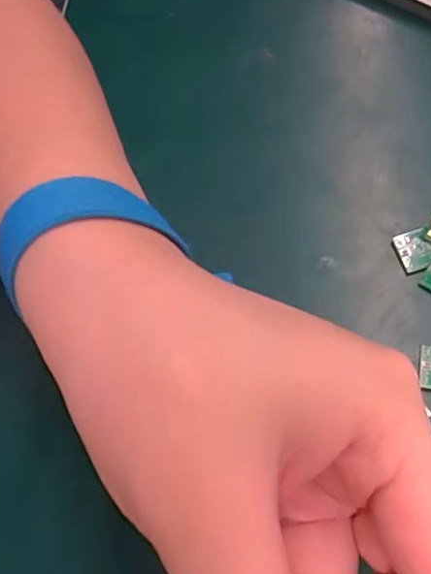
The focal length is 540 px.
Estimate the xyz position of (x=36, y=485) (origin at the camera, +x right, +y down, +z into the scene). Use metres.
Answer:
(-0.065, 0.073, 0.223)

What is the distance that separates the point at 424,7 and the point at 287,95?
0.09m

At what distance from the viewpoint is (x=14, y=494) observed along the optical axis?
0.22 m

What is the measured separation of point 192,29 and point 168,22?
0.076 ft

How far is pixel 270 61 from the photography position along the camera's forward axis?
282 mm

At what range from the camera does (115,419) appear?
0.390 ft

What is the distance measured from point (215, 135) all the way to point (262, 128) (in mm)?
24

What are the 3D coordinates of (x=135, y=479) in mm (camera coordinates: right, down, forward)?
(-15, 38, 117)

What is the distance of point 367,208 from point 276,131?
6.8cm

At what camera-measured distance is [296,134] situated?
27.1 centimetres

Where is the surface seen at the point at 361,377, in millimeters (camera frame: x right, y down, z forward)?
(31, 19, 112)

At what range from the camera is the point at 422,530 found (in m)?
0.11

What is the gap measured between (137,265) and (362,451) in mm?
68

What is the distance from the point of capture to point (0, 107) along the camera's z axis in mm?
206

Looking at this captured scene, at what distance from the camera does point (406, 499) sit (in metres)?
0.11

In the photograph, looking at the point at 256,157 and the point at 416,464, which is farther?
the point at 256,157

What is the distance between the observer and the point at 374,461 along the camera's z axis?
0.11 m

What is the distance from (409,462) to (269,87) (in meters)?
0.22

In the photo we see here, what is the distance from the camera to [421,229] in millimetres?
223
